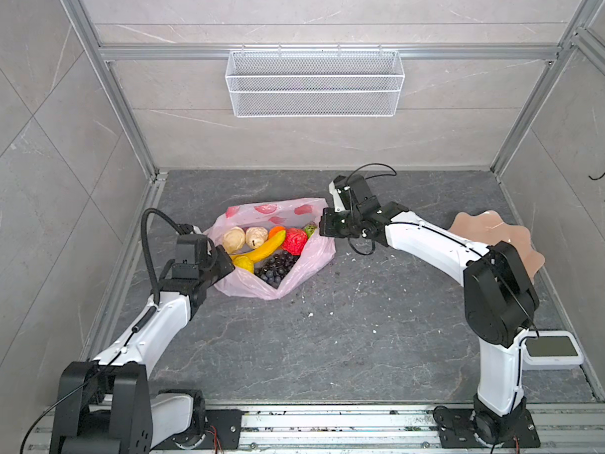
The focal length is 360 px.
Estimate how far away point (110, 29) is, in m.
0.908
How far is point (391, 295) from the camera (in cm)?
94.9
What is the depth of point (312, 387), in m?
0.805
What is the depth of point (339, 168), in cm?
124.7
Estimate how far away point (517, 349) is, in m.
0.560
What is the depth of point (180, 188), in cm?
119.1
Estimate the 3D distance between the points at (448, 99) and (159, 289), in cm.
91.9
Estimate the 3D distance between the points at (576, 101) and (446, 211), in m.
0.433
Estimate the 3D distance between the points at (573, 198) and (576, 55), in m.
0.365
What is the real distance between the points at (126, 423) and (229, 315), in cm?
50.5
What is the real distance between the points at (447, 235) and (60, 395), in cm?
56.7
